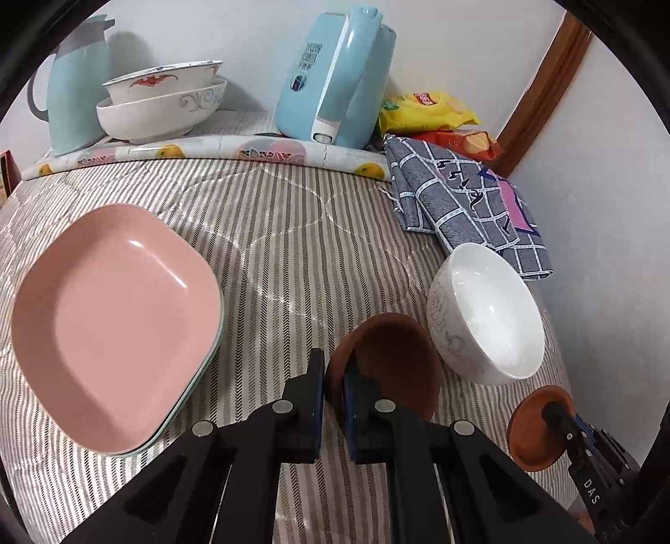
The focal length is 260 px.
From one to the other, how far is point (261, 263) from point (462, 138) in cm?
34.1

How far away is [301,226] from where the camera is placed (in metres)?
0.23

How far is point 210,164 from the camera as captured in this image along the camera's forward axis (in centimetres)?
24.6

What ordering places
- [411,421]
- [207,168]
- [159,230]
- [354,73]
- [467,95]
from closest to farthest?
[411,421] → [159,230] → [354,73] → [207,168] → [467,95]

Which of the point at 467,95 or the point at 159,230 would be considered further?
the point at 467,95

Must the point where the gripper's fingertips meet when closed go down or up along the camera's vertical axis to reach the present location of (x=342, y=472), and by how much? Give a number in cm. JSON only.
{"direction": "down", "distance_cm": 7.9}

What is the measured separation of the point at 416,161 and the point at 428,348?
218mm

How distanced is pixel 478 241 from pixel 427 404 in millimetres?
168

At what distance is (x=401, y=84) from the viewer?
1.142 feet

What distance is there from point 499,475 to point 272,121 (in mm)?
461

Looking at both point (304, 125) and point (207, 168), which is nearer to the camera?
point (207, 168)

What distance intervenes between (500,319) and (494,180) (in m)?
0.22

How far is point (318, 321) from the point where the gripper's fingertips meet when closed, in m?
0.06

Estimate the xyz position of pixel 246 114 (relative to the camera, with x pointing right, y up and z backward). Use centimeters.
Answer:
(-14.2, 29.8, -34.2)

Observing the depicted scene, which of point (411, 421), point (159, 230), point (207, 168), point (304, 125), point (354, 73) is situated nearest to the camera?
point (411, 421)

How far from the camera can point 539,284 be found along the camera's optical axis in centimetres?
41.1

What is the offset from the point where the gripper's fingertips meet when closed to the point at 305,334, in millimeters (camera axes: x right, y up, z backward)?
(-17, 4, -47)

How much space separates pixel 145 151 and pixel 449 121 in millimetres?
432

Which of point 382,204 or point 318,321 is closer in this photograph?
point 318,321

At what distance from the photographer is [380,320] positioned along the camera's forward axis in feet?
0.39

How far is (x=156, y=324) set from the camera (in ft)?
0.44

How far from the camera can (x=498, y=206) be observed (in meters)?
0.29

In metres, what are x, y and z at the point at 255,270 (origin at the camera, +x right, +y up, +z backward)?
(-0.058, 0.015, -0.192)

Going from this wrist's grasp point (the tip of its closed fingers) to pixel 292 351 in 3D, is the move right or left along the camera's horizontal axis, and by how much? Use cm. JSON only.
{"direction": "left", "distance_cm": 2.5}

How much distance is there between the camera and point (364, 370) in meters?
0.13

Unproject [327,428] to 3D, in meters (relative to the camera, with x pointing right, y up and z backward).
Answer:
(-0.002, -0.087, -0.146)

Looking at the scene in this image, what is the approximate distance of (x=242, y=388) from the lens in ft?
0.48
